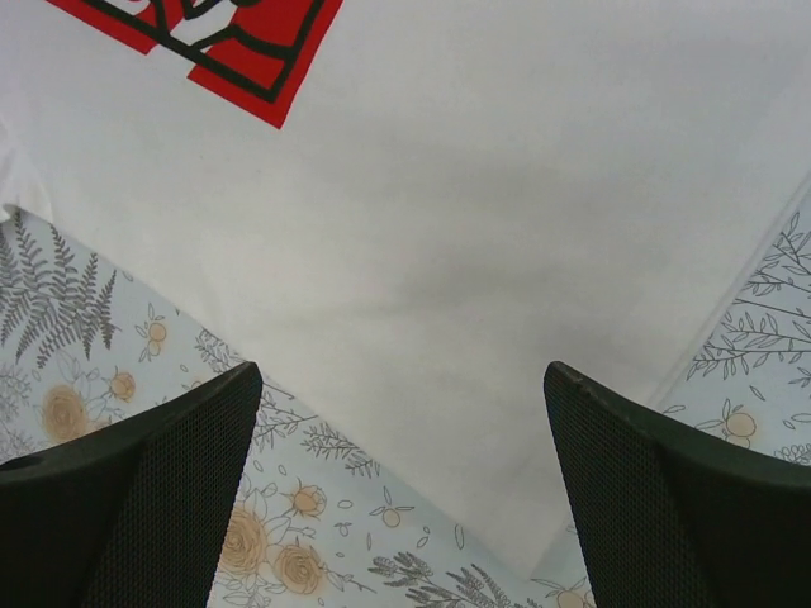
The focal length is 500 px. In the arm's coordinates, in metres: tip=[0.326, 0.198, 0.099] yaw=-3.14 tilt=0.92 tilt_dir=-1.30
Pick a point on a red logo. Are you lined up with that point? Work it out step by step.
Red logo: at (249, 50)
Going straight down, the gripper lands at: (467, 351)
Offset right in the picture ≈ -0.118 m
Offset up in the picture ≈ 0.159 m
Picture right, in the arm's axes = (cos(yaw), sin(yaw)) = (cos(-3.14), sin(-3.14)) = (-1.000, -0.002)
Picture up, in the arm's axes = (-sin(yaw), cos(yaw)) = (0.002, -1.000)
Move = offset right · picture right + offset up · picture up = -0.118 · (-1.000, -0.002) + 0.159 · (0.002, -1.000) = (0.118, -0.159) m
New position = tip + move = (0.326, 0.198) + (0.118, -0.159) = (0.444, 0.039) m
Distance to move = √(0.118² + (-0.159)²) = 0.198 m
Lined up (within 0.02 m)? 0.198 ≥ 0.02, so no
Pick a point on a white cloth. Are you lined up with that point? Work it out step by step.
White cloth: at (499, 189)
Going straight down, the gripper lands at: (467, 351)
Offset right in the picture ≈ 0.015 m
Offset up in the picture ≈ 0.074 m
Picture right, in the arm's axes = (cos(yaw), sin(yaw)) = (cos(-3.14), sin(-3.14)) = (-1.000, -0.002)
Picture up, in the arm's axes = (-sin(yaw), cos(yaw)) = (0.002, -1.000)
Move = offset right · picture right + offset up · picture up = 0.015 · (-1.000, -0.002) + 0.074 · (0.002, -1.000) = (-0.015, -0.074) m
New position = tip + move = (0.326, 0.198) + (-0.015, -0.074) = (0.311, 0.124) m
Distance to move = √((-0.015)² + (-0.074)²) = 0.076 m
Lined up (within 0.02 m)? 0.076 ≥ 0.02, so no
